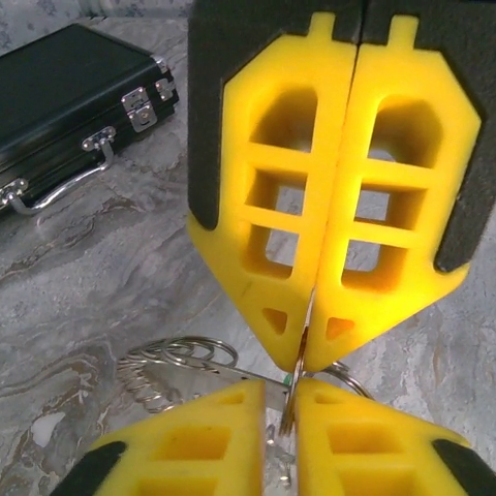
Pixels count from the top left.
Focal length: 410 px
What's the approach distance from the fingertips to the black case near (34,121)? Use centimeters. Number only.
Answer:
30.7
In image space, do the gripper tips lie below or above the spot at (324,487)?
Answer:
above
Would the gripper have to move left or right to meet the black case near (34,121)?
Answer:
left
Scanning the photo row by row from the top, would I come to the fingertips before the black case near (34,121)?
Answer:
no
